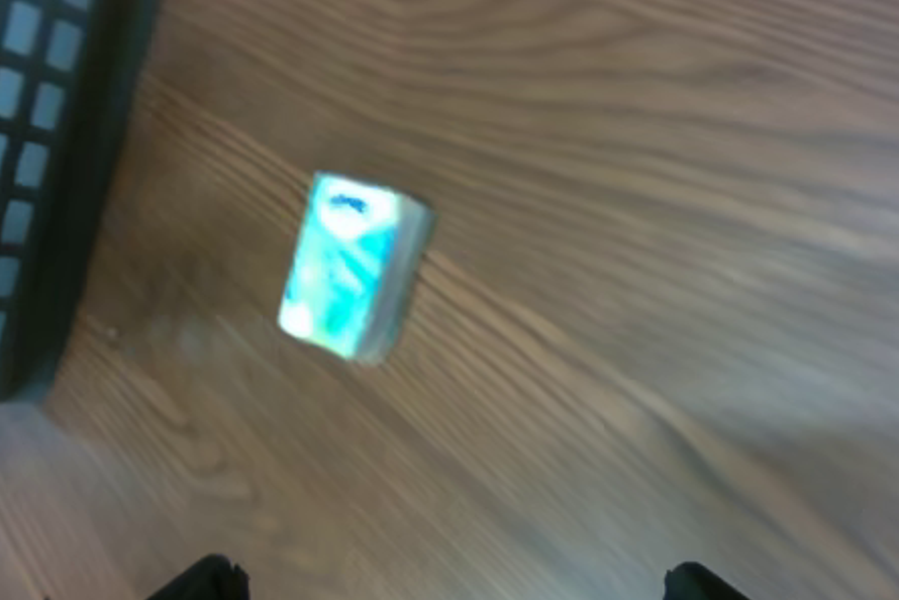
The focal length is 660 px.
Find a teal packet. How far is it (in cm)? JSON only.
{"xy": [364, 231], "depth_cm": 28.4}
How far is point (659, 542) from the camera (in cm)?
24.0
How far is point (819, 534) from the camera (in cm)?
21.3
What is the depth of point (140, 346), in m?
0.414
